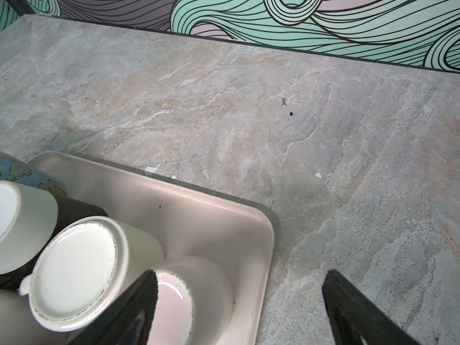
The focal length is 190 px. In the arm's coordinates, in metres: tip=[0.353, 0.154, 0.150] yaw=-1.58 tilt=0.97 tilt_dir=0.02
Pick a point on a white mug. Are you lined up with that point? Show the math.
White mug: at (99, 254)
Where the gripper would land if lowered straight down: (241, 281)
Error right in the picture ~ -0.117 m
Error up in the picture ~ 0.020 m
Picture right, in the arm's axes = (cos(yaw), sin(yaw)) = (cos(-1.58), sin(-1.58)) = (-0.009, -1.000)
Picture up, in the arm's axes = (-sin(yaw), cos(yaw)) = (1.000, -0.009)
Move = error right * picture right + error up * picture up = -0.117 * (-0.009, -1.000) + 0.020 * (1.000, -0.009) = (0.021, 0.117) m
New position = tip + move = (0.353, 0.154) + (0.021, 0.117) = (0.374, 0.271) m
Distance to move = sqrt(0.021**2 + 0.117**2) = 0.119 m
Lined up (within 0.02 m)? 0.119 >= 0.02, so no
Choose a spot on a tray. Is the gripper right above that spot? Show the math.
Tray: at (199, 224)
Where the gripper would land if lowered straight down: (241, 281)
Error right in the picture ~ -0.053 m
Error up in the picture ~ 0.062 m
Picture right, in the arm's axes = (cos(yaw), sin(yaw)) = (cos(-1.58), sin(-1.58)) = (-0.009, -1.000)
Picture up, in the arm's axes = (-sin(yaw), cos(yaw)) = (1.000, -0.009)
Move = error right * picture right + error up * picture up = -0.053 * (-0.009, -1.000) + 0.062 * (1.000, -0.009) = (0.062, 0.052) m
New position = tip + move = (0.353, 0.154) + (0.062, 0.052) = (0.415, 0.206) m
Distance to move = sqrt(0.062**2 + 0.052**2) = 0.081 m
Lined up (within 0.02 m)? 0.081 >= 0.02, so no
